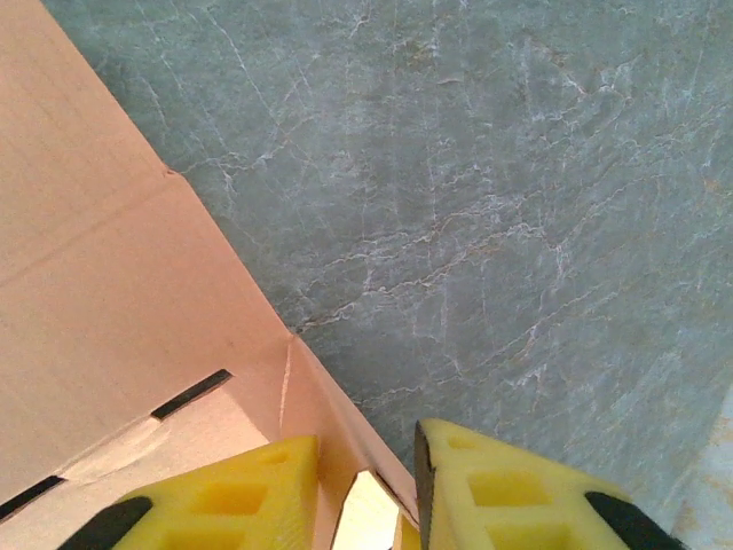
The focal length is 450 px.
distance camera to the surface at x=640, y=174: 25 cm
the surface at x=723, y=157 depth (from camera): 29 cm
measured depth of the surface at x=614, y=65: 21 cm
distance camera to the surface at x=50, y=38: 9 cm
